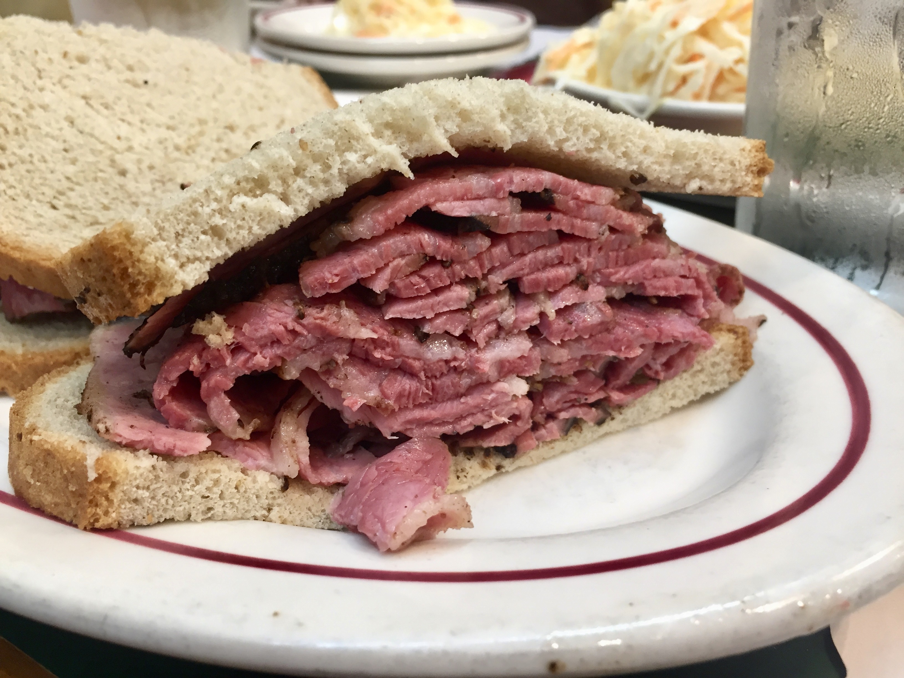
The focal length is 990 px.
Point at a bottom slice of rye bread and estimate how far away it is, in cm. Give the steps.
Position in the image: (242, 493)
Edges: (14, 482), (752, 362)
Apparent span = √((752 - 14)² + (482 - 362)²) = 748 px
Physical span ≈ 13.2 cm
Distance from the camera = focal length · physical span / apparent span = 990 · 13.2 / 748 = 17.5 cm
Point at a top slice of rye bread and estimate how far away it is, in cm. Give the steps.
Position in the image: (374, 148)
Edges: (65, 257), (759, 143)
Apparent span = √((759 - 65)² + (257 - 143)²) = 703 px
Physical span ≈ 12.1 cm
Distance from the camera = focal length · physical span / apparent span = 990 · 12.1 / 703 = 17.0 cm
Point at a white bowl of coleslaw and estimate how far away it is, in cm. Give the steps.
Position in the image: (664, 109)
Edges: (556, 86), (742, 124)
Apparent span = √((742 - 556)² + (124 - 86)²) = 190 px
Physical span ≈ 5.9 cm
Distance from the camera = focal length · physical span / apparent span = 990 · 5.9 / 190 = 30.7 cm
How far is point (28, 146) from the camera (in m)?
0.245
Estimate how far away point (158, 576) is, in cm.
14.8
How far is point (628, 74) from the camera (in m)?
0.347
